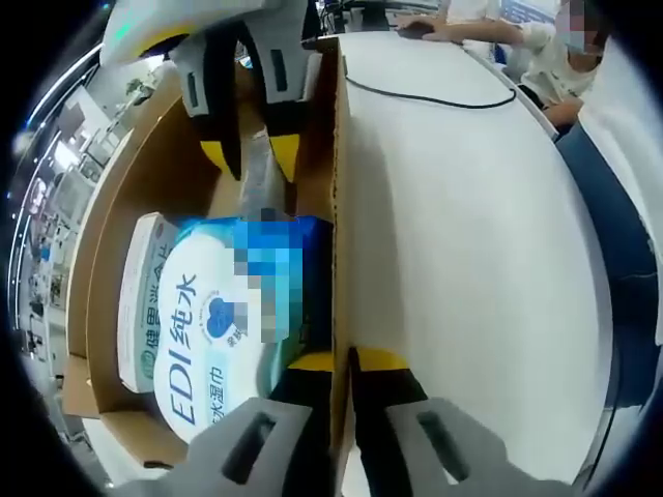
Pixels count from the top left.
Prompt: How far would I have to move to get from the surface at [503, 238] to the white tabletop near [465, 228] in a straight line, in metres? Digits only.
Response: 0.034

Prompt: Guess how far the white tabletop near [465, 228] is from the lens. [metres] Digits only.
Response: 0.139

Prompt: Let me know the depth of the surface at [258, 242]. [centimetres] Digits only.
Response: 9.3

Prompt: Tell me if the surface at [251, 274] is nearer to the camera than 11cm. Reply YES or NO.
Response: YES

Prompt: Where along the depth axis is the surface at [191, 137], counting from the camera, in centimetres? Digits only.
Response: 14.7

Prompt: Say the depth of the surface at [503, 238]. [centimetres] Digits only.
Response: 13.2

